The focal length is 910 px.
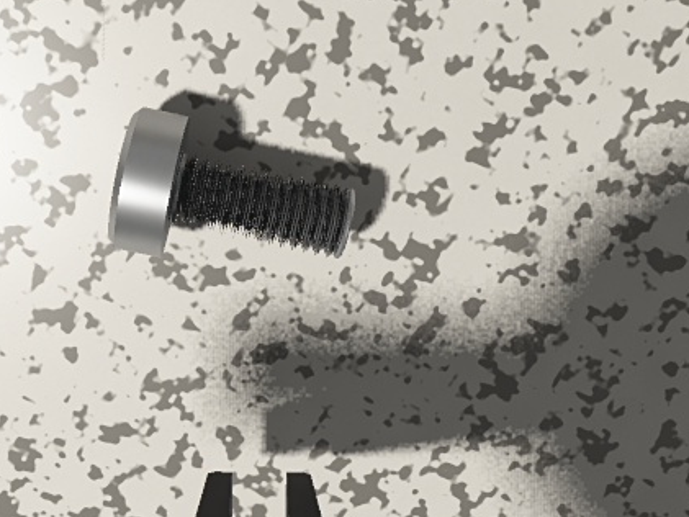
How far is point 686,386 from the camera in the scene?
144 mm

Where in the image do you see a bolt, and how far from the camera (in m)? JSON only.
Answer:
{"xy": [213, 195], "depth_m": 0.116}

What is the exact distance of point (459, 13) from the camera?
0.412ft

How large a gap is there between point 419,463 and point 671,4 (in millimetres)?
76

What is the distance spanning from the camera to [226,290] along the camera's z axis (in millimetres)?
133

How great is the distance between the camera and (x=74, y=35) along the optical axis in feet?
0.399

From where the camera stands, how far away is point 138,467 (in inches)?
5.49

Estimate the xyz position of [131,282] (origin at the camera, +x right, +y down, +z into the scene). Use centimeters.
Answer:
(-3.1, 0.3, 13.2)

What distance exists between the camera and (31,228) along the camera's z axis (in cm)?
12.8

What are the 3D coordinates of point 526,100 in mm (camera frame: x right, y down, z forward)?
(25, -22, 130)

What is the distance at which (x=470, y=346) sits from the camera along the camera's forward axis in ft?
0.456

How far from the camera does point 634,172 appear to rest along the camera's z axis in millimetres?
134

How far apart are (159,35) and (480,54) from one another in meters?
0.044

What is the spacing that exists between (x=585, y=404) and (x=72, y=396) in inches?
3.10
